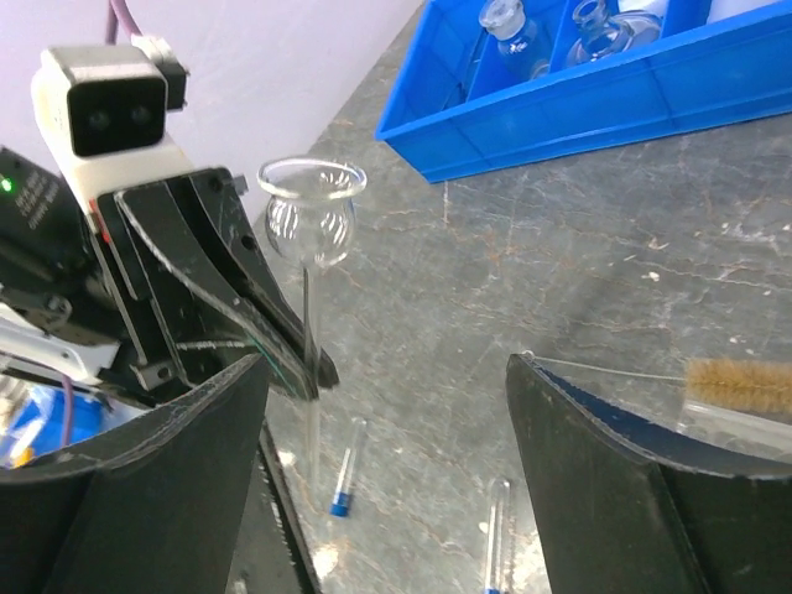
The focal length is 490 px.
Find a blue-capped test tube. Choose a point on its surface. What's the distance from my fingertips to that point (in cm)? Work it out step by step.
Where the fingertips would meet: pixel (387, 365), depth ~ 14.9 cm
Blue-capped test tube: pixel (339, 507), depth ~ 40.6 cm
Forward = object depth - fingertip depth = 40.6 - 14.9 = 25.7 cm
Right of the fingertips ~ -4.4 cm
Down from the fingertips ~ 15.6 cm
Distance = sqrt(forward**2 + right**2 + down**2) = sqrt(25.7**2 + (-4.4)**2 + 15.6**2) = 30.4 cm
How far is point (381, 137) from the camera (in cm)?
47.2
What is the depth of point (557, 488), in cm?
10.4
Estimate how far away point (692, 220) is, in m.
0.32
